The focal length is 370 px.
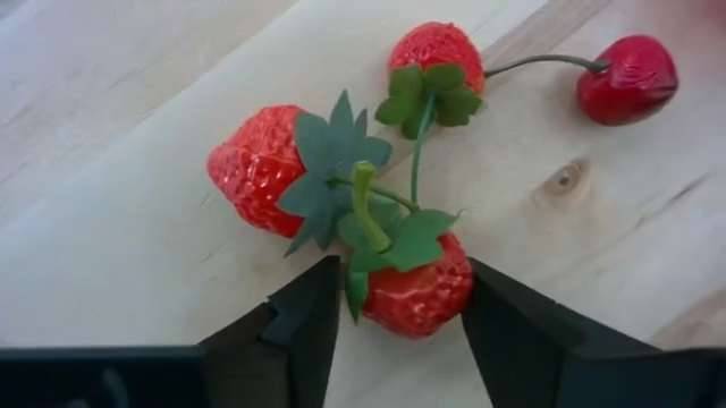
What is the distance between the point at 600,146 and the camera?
0.12 m

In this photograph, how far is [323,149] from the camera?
8.8 cm

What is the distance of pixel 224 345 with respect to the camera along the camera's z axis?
5.7 centimetres

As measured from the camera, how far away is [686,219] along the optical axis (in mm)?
121

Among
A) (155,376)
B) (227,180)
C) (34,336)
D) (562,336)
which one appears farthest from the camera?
(34,336)

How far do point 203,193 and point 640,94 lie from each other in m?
0.12

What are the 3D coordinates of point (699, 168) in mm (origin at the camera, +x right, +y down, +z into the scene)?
(110, -13, 120)

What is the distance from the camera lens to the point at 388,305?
0.286 ft

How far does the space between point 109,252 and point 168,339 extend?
0.03m

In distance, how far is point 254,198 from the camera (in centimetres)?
8.5

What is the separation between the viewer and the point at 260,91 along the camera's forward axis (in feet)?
0.35

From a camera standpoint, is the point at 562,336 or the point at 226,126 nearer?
the point at 562,336

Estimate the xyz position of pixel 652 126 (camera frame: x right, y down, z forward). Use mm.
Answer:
(93, -26, 118)

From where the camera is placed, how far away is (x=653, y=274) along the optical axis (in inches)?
4.77

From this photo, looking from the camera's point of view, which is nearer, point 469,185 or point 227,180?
point 227,180

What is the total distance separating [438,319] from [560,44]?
0.304ft

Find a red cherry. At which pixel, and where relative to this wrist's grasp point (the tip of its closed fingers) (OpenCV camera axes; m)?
(630, 78), offset (0.060, -0.054, -0.013)

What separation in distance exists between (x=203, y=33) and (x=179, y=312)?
83 mm
